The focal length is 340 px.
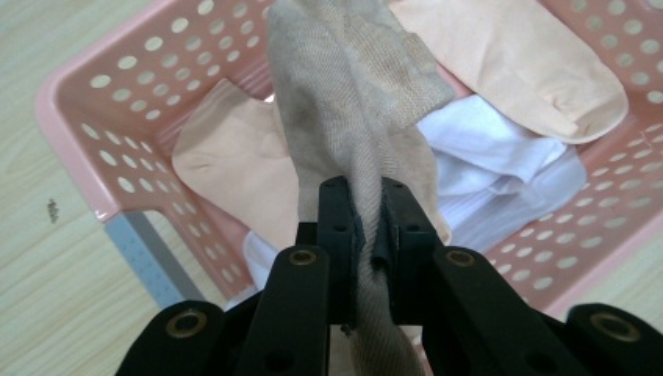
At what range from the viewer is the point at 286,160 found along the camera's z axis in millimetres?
215

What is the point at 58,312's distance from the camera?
0.216m

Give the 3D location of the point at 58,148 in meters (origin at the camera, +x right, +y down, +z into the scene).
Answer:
(-0.114, -0.017, 0.141)

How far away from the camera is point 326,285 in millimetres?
64

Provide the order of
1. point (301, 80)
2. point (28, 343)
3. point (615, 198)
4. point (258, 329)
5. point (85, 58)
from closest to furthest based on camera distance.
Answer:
point (258, 329), point (301, 80), point (85, 58), point (615, 198), point (28, 343)

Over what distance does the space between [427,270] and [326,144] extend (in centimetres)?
5.3

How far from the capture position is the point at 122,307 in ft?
0.713

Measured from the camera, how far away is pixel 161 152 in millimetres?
216

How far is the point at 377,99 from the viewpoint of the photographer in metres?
0.126

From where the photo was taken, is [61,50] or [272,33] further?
[61,50]

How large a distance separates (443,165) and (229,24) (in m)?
0.144

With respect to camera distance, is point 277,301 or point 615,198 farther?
point 615,198

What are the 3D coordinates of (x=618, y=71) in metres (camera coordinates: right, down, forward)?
(0.188, -0.076, 0.220)

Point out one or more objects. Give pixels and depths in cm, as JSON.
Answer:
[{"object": "beige knitted sock", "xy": [352, 101], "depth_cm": 10.7}, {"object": "flat peach-coloured sock", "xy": [516, 54], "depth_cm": 22.8}]

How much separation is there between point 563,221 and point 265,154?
17.9cm

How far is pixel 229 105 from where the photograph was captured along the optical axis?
21.7 cm

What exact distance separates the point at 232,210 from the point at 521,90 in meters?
0.204

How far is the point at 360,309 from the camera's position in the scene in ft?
0.279
